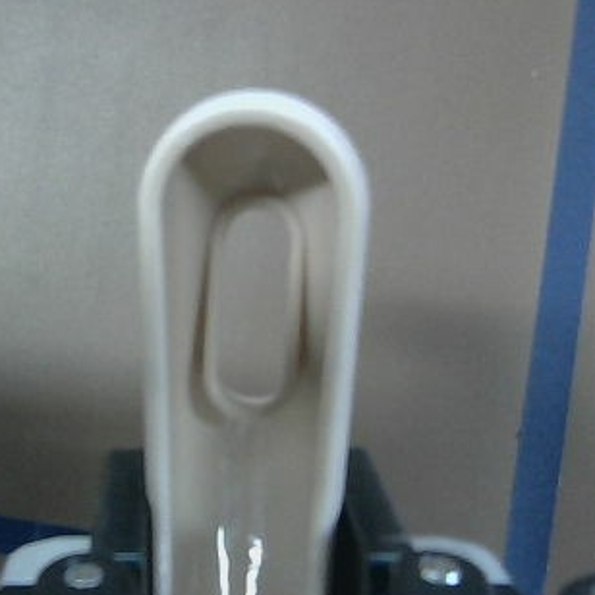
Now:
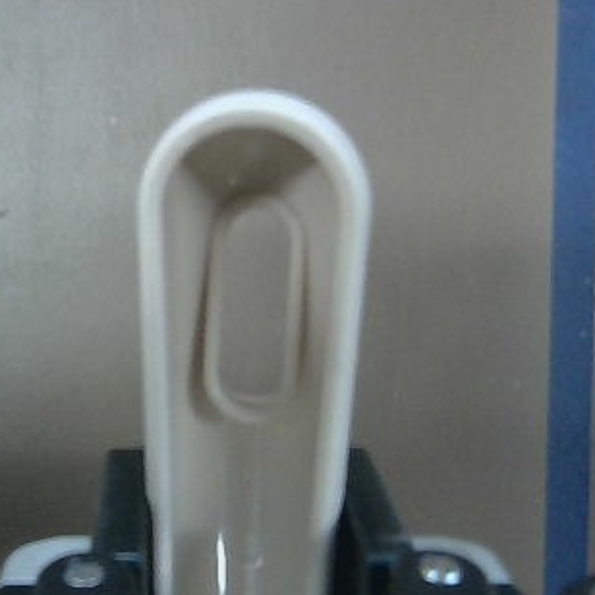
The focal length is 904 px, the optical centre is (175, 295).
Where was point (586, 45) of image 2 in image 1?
out of view
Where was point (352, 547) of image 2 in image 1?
on the gripper
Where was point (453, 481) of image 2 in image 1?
[457, 174]
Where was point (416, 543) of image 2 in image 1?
on the gripper
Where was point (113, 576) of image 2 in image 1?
on the gripper
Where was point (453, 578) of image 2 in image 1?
on the gripper
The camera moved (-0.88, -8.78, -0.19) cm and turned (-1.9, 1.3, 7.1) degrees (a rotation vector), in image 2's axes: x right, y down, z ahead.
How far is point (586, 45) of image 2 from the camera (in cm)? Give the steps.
Match in image 1: out of view, so can't triangulate
Depth ~ 20.7 cm
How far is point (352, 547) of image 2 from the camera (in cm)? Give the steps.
Match in image 1: it moves with the camera, so can't triangulate
Depth ~ 13.3 cm
